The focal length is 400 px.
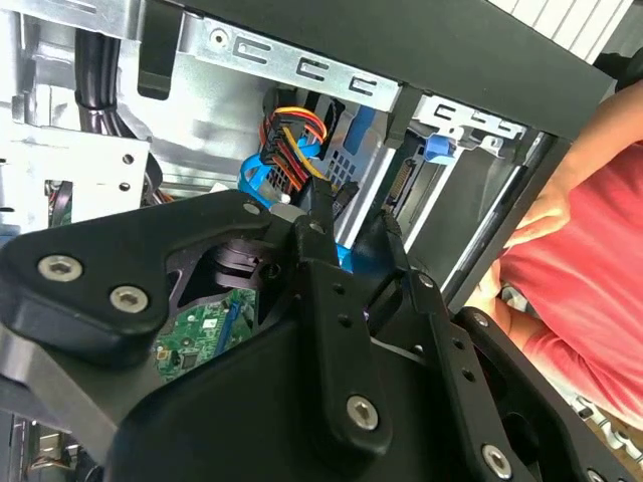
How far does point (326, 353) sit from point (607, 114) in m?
0.665

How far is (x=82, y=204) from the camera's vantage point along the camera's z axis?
130 mm

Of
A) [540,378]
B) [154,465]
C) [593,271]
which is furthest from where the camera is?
[593,271]

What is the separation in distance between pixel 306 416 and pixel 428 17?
13.7cm

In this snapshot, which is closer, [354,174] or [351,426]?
[351,426]

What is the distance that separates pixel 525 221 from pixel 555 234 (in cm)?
26.6

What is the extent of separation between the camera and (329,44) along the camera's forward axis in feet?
0.426

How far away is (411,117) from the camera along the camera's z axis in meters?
0.164

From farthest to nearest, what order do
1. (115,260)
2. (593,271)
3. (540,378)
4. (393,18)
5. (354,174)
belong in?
(593,271) > (354,174) > (393,18) > (540,378) > (115,260)

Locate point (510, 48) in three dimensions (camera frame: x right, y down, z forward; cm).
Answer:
(7.9, -7.9, 16.3)

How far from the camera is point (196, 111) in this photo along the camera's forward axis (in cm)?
29.1

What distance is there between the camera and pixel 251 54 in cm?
12.1

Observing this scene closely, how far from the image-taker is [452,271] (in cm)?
25.8

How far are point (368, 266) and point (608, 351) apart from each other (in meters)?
0.728

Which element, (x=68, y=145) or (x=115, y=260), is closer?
(x=115, y=260)

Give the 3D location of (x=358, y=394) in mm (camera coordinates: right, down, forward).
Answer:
(6, 26, 66)

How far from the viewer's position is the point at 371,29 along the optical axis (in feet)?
0.437

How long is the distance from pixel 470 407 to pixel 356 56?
113 millimetres

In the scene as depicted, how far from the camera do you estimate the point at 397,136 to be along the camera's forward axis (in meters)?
0.166

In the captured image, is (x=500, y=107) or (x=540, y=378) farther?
(x=500, y=107)

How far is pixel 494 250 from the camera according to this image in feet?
0.827

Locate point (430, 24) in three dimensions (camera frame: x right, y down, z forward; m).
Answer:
(0.040, -0.077, 0.141)

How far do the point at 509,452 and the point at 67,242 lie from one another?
86 mm
